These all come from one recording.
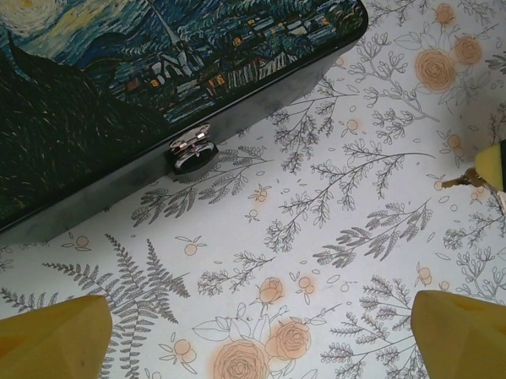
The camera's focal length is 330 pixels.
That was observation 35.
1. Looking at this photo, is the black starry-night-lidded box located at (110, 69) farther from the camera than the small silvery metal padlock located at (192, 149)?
no
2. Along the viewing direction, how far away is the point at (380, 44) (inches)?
11.0
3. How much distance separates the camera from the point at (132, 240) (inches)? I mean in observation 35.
9.1
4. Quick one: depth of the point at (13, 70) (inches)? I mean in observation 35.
5.9
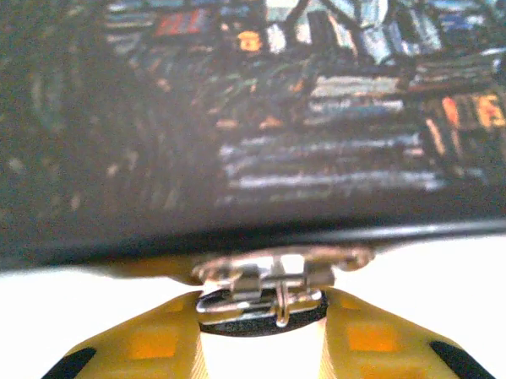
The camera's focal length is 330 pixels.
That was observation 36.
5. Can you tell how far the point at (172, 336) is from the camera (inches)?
2.8
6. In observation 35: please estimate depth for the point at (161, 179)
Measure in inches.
9.4
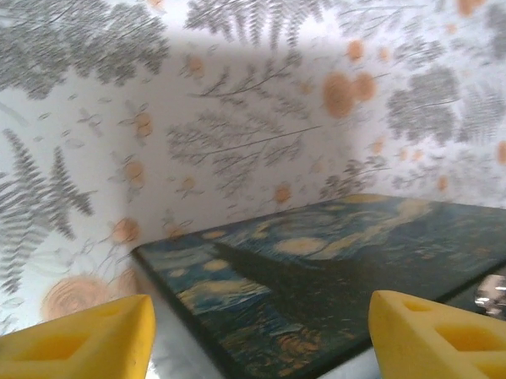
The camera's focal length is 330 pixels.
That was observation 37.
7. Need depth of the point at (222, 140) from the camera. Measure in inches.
10.7
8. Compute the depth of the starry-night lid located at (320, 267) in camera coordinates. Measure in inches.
6.8
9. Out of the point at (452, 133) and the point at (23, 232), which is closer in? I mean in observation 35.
point at (23, 232)
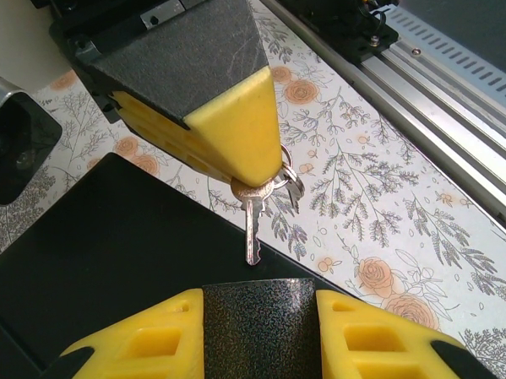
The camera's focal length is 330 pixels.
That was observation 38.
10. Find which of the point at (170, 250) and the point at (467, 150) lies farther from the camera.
point at (467, 150)
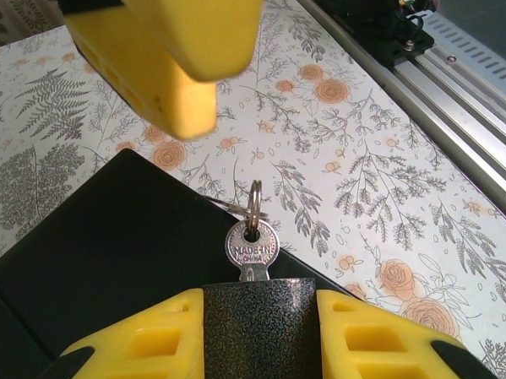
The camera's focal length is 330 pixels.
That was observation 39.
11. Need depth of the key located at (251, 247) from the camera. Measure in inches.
3.8
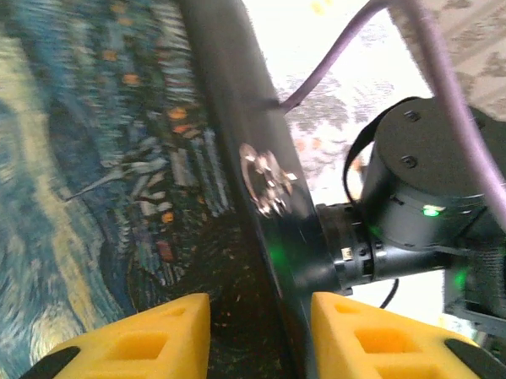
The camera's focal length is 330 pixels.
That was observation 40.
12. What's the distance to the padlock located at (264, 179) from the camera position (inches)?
4.2
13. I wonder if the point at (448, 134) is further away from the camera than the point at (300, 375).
yes
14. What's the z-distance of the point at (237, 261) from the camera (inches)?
3.9
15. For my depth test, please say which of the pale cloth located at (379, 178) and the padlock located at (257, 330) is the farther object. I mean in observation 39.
pale cloth
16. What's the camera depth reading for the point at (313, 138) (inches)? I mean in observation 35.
10.2
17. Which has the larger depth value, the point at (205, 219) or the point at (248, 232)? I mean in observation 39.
point at (205, 219)
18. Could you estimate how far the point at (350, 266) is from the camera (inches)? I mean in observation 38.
10.9
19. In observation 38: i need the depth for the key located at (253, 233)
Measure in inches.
4.1
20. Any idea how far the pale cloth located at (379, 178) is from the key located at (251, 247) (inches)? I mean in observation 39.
10.0
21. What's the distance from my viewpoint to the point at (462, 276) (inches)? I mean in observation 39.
10.3
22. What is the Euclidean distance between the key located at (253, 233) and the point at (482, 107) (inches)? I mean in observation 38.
13.8
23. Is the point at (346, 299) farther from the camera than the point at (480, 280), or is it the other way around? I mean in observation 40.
point at (480, 280)
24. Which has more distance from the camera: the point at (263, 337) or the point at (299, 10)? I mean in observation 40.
point at (299, 10)
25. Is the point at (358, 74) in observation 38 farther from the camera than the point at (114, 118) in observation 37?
yes
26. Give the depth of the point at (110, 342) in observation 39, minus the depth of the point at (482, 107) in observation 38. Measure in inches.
-10.7
